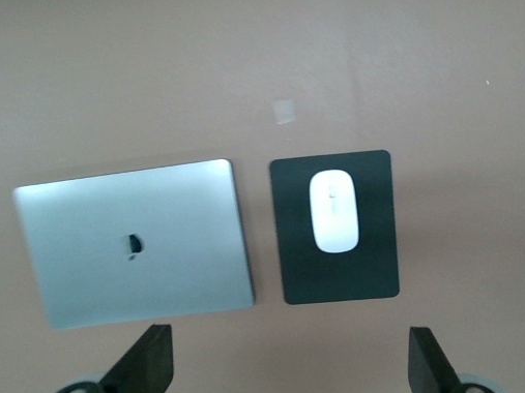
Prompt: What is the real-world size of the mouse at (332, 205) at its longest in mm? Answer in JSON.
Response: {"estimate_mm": 116}

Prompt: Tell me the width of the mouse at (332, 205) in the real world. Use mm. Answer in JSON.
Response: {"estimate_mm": 62}

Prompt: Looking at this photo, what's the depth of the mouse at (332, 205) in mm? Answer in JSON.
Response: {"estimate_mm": 544}

